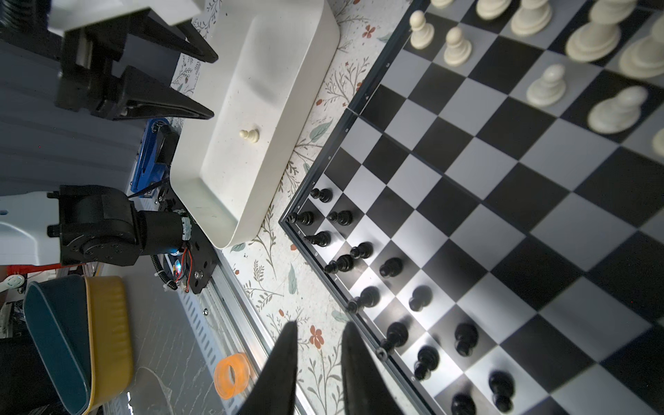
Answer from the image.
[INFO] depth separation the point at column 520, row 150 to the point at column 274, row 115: 0.149 meters
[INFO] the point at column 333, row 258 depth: 0.202 meters
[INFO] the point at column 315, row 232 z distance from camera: 0.216 meters
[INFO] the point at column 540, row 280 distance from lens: 0.126 meters
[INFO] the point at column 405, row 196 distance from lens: 0.171 meters
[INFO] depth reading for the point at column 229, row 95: 0.344 meters
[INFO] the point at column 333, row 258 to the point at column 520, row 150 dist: 0.145 meters
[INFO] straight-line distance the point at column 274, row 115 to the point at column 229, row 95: 0.109 meters
